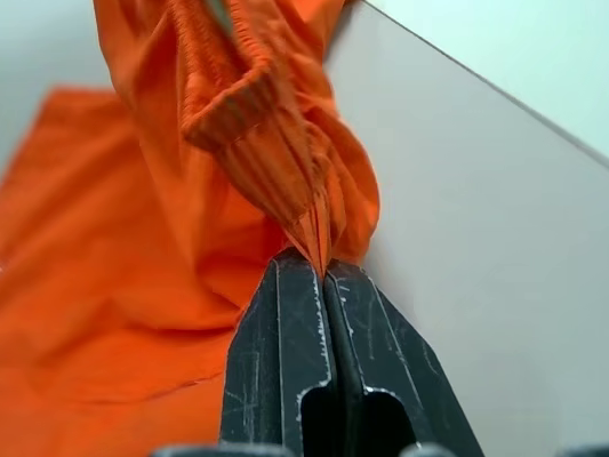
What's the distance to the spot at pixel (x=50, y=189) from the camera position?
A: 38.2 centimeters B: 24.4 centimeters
B
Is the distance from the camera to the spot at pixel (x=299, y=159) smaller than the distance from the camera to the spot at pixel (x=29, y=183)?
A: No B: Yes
B
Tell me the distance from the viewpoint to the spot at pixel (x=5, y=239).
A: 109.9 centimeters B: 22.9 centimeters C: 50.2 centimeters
B
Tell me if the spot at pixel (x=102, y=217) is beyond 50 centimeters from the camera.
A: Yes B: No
B
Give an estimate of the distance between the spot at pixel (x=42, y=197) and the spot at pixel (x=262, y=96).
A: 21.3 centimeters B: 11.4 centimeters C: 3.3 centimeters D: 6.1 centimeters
A
